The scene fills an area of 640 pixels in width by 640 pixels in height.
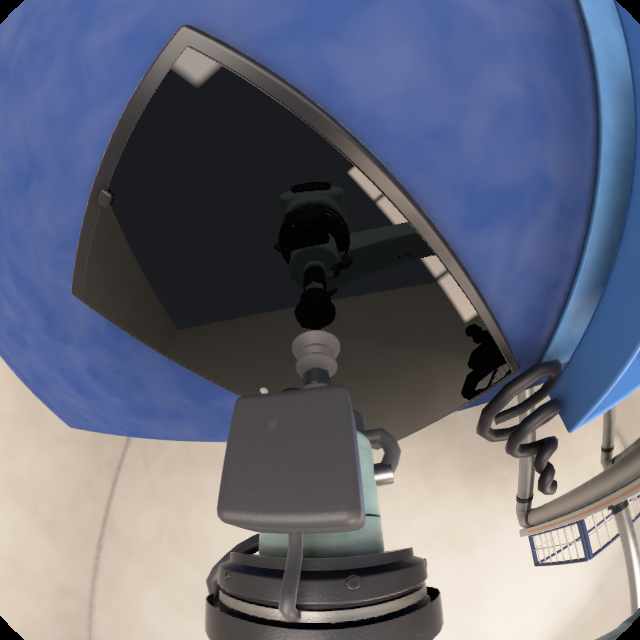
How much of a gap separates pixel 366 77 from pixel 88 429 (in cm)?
54.7

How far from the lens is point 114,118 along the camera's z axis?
73 millimetres

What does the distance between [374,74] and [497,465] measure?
1688mm

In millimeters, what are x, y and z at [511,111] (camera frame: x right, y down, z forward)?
(95, -103, 75)

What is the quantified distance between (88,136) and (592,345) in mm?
348

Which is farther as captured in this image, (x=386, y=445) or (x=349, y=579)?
(x=386, y=445)

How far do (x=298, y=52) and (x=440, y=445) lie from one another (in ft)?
5.418

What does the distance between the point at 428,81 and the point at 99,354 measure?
29.6cm

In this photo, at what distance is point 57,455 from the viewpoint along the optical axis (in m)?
0.950

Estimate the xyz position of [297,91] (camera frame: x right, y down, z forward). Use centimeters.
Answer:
(-0.9, -8.9, 7.5)

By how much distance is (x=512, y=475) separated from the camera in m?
1.007

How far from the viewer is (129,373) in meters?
0.190

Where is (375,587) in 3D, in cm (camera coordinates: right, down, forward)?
(1.2, 5.7, 3.4)

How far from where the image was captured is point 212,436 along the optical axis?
0.259 metres

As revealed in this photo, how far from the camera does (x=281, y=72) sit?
7.3cm

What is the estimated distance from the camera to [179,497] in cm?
128.7

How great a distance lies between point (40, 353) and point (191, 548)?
1623 mm

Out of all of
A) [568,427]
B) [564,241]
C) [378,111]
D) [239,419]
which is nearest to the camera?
[239,419]

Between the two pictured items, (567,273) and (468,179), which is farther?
(567,273)

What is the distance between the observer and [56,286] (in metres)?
0.128

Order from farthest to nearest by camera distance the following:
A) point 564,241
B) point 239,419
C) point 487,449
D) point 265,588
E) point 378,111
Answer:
point 487,449
point 564,241
point 378,111
point 239,419
point 265,588

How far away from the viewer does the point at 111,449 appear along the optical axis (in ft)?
4.806

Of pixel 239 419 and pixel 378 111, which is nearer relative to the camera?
pixel 239 419
